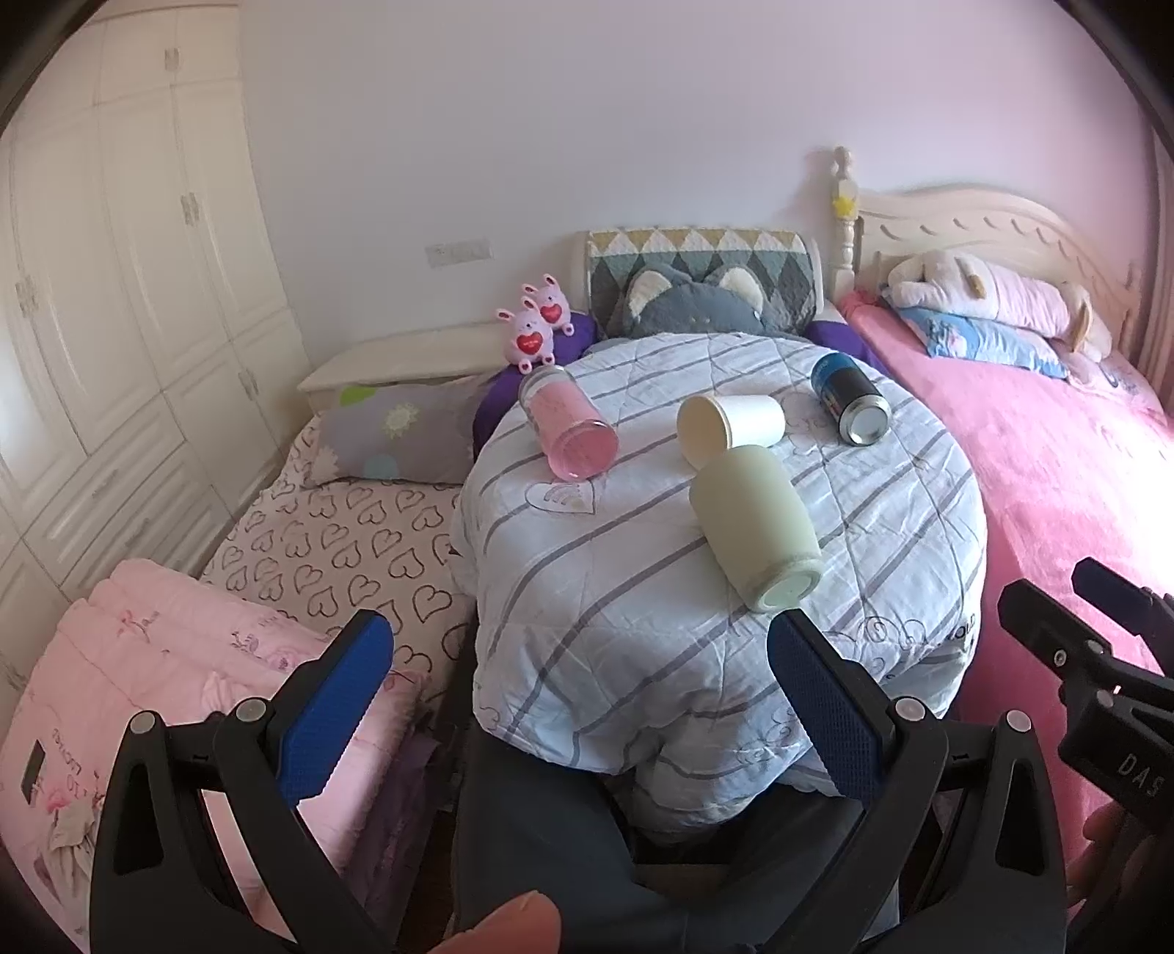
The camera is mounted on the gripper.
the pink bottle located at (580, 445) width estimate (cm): 5.8
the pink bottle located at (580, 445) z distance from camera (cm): 40.8
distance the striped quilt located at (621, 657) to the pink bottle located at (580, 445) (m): 0.191
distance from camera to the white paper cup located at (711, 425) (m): 0.386
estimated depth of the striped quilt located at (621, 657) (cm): 30.6
